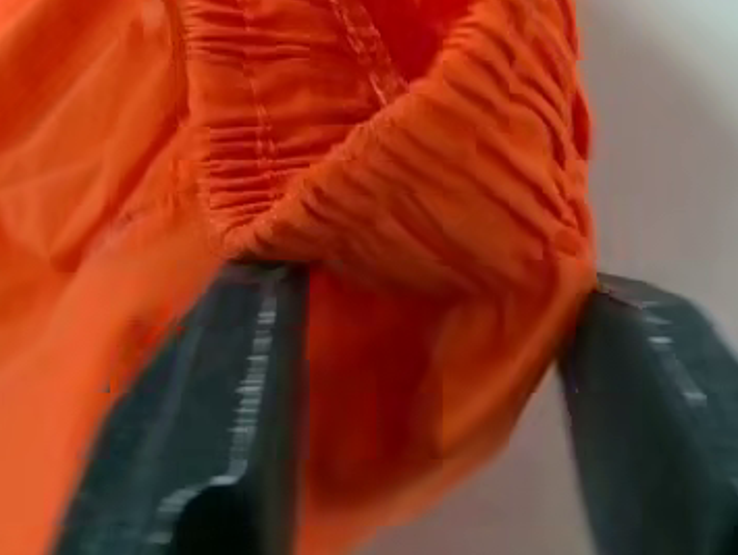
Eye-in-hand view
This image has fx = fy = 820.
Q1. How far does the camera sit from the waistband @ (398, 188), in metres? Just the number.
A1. 0.080

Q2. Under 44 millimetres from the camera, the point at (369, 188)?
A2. No.

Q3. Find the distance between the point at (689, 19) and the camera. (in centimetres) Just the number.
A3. 19.4

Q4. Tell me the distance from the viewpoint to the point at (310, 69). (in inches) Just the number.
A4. 4.8

